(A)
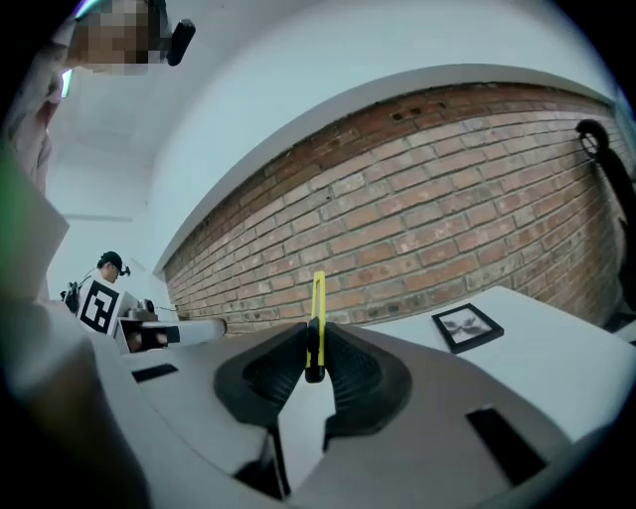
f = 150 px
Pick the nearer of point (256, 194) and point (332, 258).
Point (332, 258)
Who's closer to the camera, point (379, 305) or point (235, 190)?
Point (379, 305)
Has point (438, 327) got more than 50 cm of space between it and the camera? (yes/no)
No
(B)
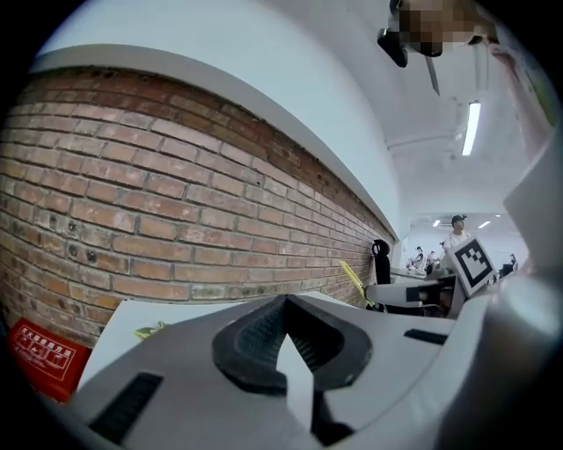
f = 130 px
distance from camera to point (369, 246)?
127.8 cm
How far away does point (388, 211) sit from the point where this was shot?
134.9 cm
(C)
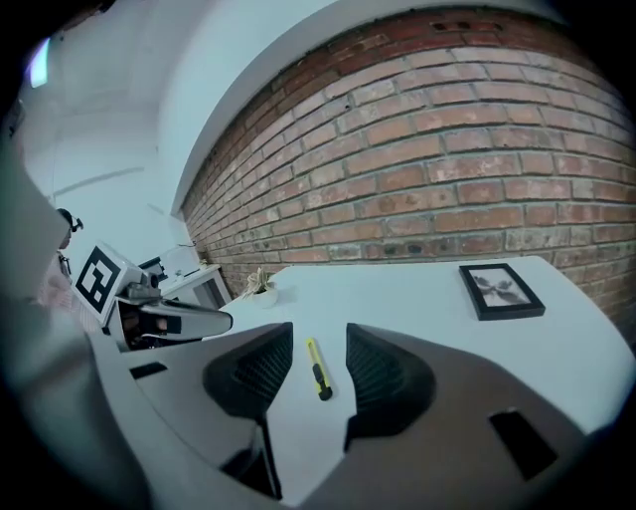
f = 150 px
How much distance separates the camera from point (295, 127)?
38.6 cm
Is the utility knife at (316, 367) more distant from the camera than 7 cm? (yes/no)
Yes
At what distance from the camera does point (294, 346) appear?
20.7 cm
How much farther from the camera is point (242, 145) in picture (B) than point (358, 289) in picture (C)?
11.2 cm
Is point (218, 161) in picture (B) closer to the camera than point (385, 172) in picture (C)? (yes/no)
No
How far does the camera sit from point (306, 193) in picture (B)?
63.4 cm
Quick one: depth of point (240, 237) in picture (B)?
43.5 cm
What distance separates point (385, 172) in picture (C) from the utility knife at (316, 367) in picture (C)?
40.1 cm
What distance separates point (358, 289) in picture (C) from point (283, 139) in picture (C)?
51.2 cm
